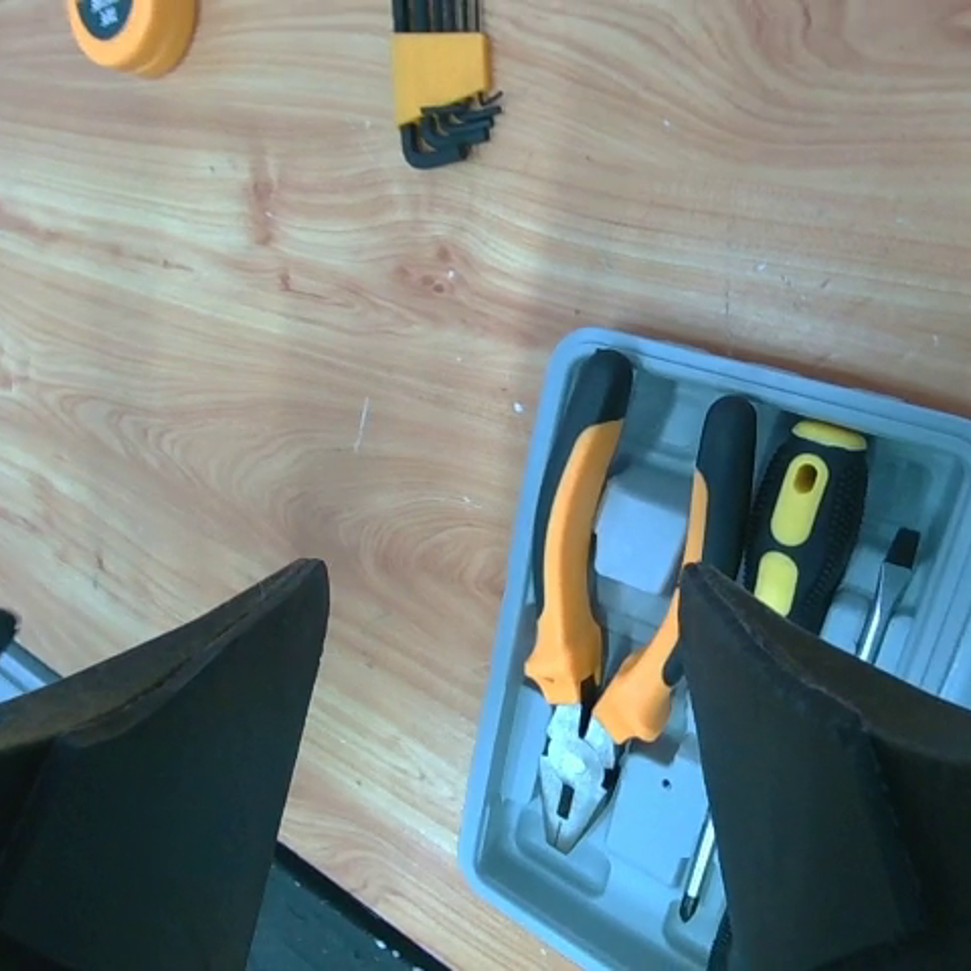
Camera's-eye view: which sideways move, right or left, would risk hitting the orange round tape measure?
left
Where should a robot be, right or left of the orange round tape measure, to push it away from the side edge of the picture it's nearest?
left
